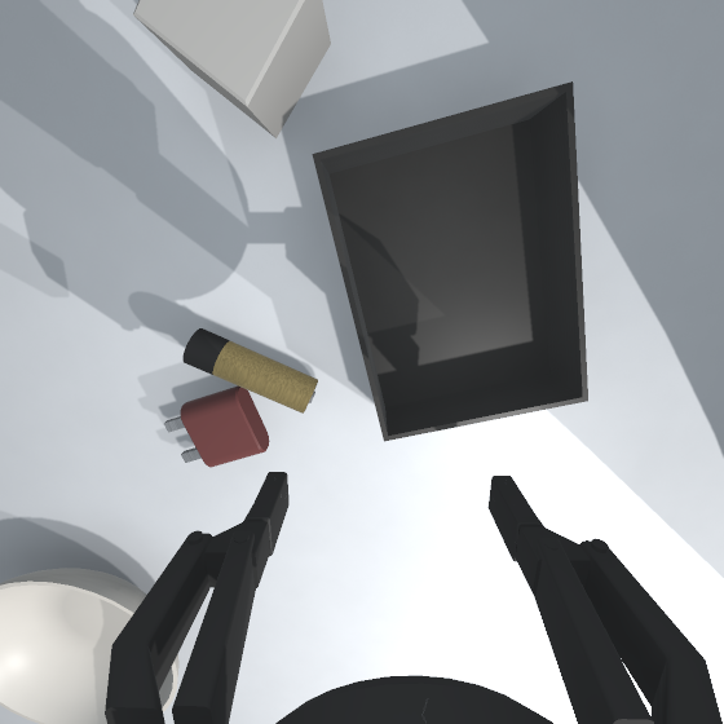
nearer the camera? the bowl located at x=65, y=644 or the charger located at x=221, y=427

charger

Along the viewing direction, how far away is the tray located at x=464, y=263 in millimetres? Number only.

189

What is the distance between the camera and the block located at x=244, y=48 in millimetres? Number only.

126

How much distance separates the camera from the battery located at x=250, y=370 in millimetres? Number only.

192

